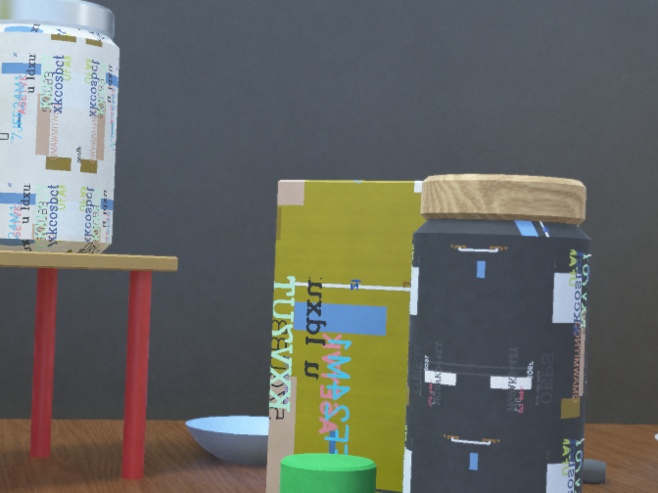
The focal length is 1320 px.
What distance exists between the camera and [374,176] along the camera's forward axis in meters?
1.06

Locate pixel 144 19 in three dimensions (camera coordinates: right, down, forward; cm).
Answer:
(-14.2, -17.5, 101.7)

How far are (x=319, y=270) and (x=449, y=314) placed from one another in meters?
0.11

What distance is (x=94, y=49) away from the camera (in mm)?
684

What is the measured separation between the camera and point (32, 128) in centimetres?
66.8

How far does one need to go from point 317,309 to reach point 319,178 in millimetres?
519

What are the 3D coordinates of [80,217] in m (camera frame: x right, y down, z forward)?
(-0.128, -0.015, 0.680)

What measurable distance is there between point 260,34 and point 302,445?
55.9cm

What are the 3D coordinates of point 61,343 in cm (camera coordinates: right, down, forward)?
(-20.3, 7.4, 100.0)

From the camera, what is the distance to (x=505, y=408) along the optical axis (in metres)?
0.43

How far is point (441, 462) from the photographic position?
441 millimetres

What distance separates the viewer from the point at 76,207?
67.8 centimetres

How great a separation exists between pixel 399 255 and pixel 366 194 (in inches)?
1.13

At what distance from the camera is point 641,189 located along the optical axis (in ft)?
3.69

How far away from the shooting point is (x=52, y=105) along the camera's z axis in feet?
2.20

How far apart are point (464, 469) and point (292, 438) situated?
122 millimetres

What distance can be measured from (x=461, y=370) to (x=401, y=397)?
0.288 ft

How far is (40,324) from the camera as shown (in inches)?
30.12
